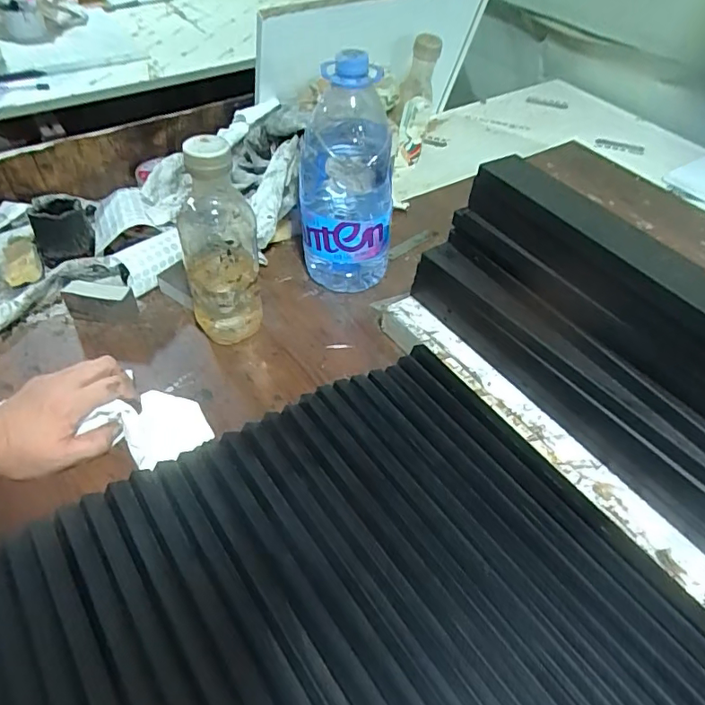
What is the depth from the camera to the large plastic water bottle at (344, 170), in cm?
56.4
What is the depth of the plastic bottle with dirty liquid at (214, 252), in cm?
51.6
